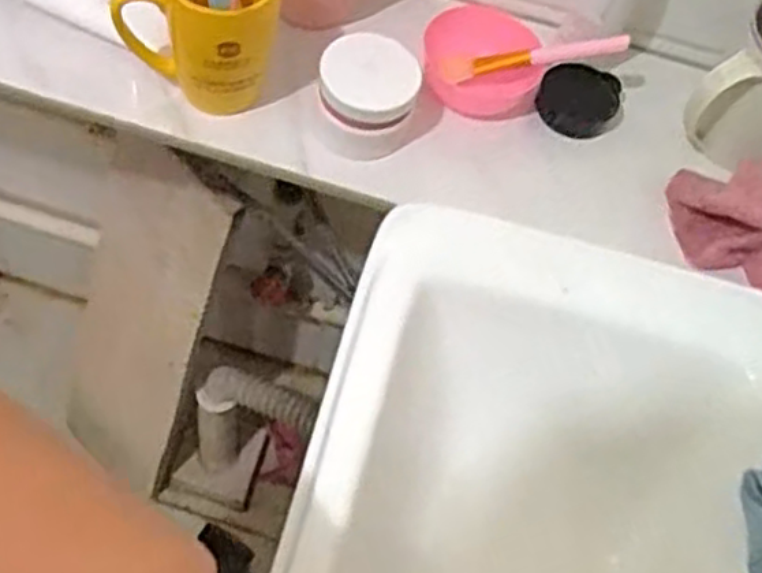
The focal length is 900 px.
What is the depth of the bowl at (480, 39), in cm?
63.4
